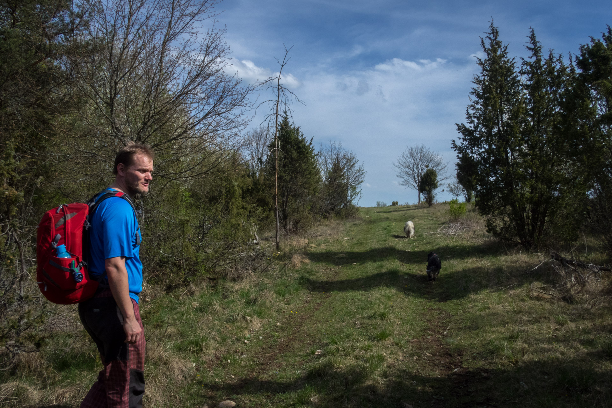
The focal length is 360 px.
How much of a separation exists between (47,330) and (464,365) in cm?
542

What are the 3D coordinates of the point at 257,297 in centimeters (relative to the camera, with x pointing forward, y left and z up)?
(784, 108, -206)

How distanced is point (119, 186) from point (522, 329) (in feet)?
19.5

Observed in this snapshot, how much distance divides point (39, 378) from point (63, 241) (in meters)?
2.75

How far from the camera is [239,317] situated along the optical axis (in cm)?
662

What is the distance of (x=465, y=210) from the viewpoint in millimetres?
21938

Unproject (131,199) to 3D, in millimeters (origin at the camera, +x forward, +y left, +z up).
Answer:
(2824, 1388, 35)

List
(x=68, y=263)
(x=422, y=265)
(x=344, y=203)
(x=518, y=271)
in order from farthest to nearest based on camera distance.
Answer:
(x=344, y=203) > (x=422, y=265) > (x=518, y=271) > (x=68, y=263)

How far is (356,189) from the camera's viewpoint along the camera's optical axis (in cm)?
2962

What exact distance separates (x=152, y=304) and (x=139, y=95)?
13.1 ft

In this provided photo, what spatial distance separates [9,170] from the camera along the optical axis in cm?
388

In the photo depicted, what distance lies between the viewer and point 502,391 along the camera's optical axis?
3969mm

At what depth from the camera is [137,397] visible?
2.54 metres

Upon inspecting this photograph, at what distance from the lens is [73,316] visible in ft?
15.9

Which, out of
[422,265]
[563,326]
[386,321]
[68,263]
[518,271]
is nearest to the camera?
[68,263]

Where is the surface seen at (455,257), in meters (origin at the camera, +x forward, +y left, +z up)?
(12.41, -5.23, -1.86)

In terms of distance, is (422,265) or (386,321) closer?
(386,321)

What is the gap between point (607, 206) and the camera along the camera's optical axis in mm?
8211

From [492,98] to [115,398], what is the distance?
14.2m

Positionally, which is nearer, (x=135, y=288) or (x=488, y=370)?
(x=135, y=288)

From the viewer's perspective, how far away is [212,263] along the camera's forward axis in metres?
9.09

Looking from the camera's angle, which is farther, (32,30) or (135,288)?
(32,30)

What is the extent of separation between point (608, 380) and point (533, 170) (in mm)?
9682
